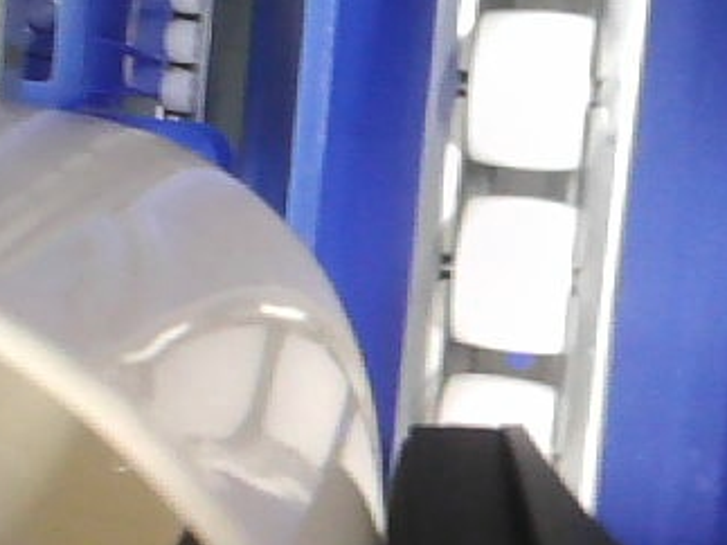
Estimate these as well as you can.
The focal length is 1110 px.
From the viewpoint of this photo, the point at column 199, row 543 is 92 mm away.
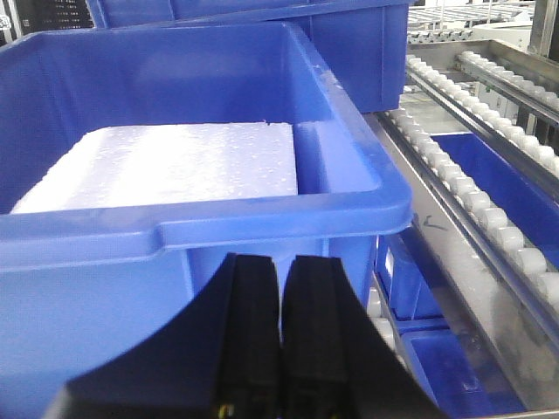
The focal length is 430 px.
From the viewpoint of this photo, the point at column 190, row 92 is 619 mm away.
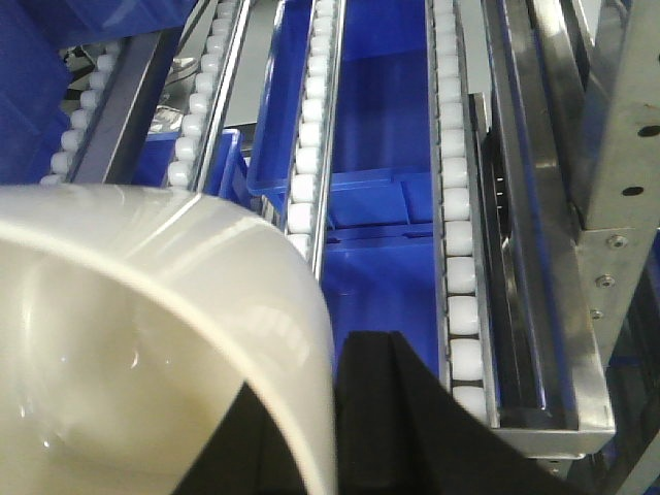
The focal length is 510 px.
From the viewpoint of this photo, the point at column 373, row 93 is 1000 mm away.
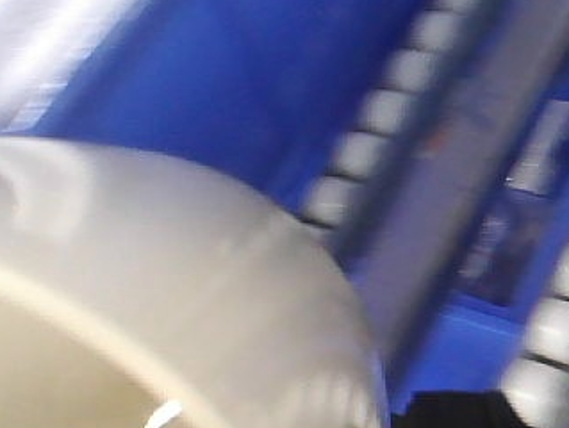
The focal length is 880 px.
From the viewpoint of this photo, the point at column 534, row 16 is 520 mm away.
